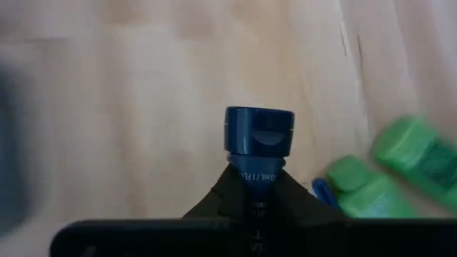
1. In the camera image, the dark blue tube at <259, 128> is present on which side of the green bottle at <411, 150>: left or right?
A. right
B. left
B. left
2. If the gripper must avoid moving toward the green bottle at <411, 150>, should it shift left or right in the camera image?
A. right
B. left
B. left
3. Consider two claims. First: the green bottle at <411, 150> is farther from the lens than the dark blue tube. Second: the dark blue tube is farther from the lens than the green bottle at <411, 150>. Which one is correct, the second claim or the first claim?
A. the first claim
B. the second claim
A. the first claim
